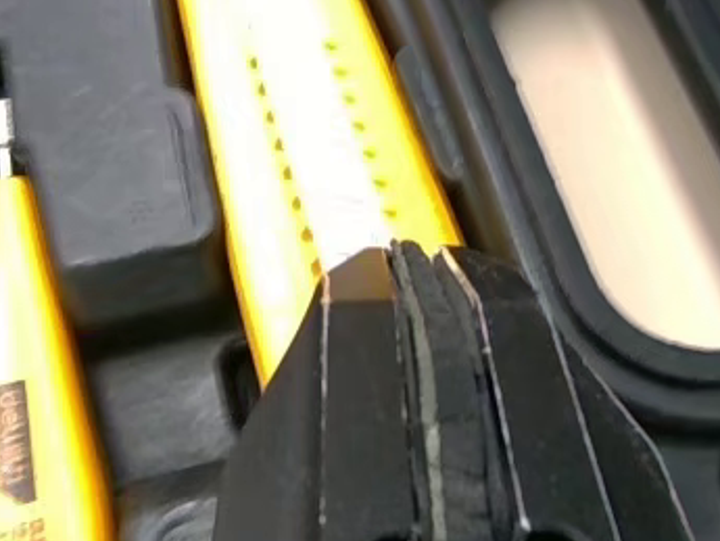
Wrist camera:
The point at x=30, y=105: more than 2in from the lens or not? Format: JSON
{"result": true}

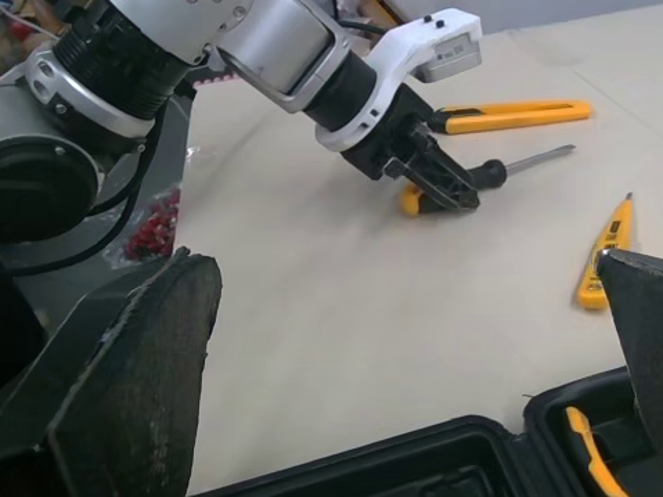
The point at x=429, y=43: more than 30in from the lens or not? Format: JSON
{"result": false}

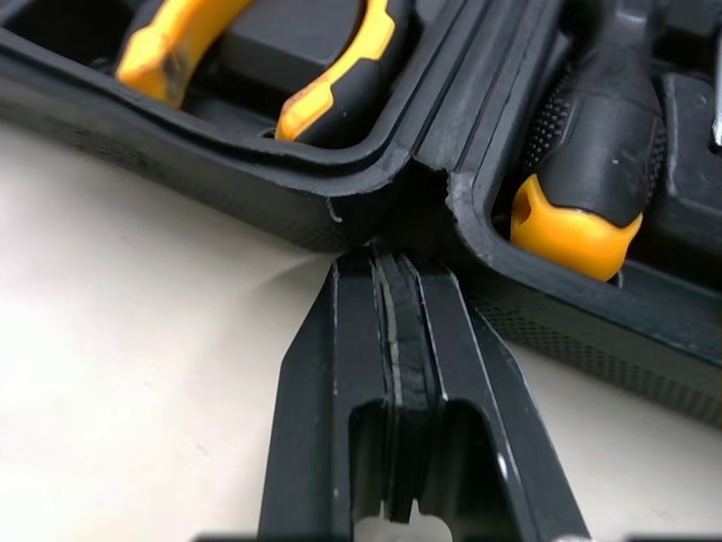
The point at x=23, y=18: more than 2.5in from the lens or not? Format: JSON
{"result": true}

